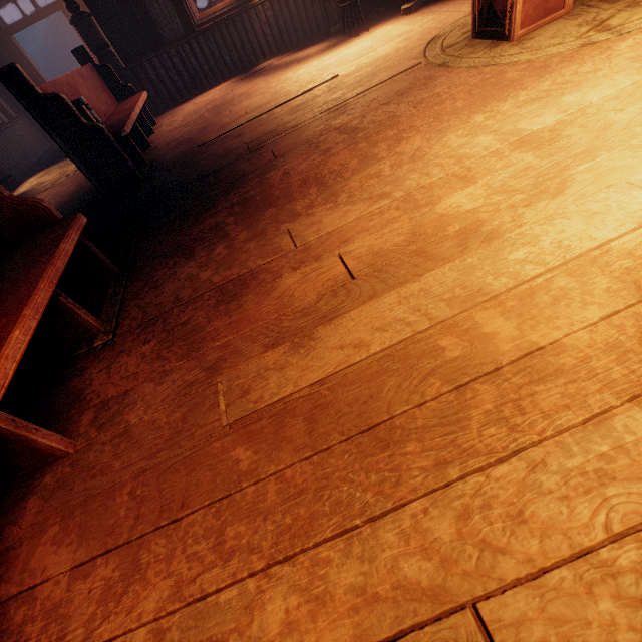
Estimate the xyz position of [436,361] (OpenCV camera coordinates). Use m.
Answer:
(0.42, 0.15, 1.17)

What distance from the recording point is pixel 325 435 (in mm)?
1131

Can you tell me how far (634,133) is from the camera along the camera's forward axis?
1596 mm

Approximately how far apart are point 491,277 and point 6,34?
12.6 meters

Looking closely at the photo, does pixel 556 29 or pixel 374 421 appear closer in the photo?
pixel 374 421

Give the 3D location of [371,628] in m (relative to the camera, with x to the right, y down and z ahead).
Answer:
(0.12, 0.75, 0.78)

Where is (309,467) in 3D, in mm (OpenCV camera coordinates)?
(-39, 494, 1078)

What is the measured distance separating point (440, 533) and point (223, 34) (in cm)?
827

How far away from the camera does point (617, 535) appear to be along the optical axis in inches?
29.5

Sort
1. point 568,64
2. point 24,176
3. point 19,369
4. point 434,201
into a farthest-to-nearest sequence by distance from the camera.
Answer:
point 24,176
point 568,64
point 19,369
point 434,201

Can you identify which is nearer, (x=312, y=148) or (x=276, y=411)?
(x=276, y=411)

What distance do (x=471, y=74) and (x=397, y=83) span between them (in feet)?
2.42

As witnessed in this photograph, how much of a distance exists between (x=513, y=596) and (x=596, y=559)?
21 cm

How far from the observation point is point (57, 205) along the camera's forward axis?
4.59 m

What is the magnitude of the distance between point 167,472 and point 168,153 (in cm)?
450

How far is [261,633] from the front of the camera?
33.3 inches

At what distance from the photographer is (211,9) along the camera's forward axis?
583cm

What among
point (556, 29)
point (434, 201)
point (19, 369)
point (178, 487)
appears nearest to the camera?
point (178, 487)

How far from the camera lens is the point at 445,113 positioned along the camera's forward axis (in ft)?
7.91

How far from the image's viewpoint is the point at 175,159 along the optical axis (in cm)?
407

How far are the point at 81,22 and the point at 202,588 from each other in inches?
330

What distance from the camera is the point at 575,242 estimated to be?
127 cm

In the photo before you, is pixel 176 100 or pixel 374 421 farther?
pixel 176 100
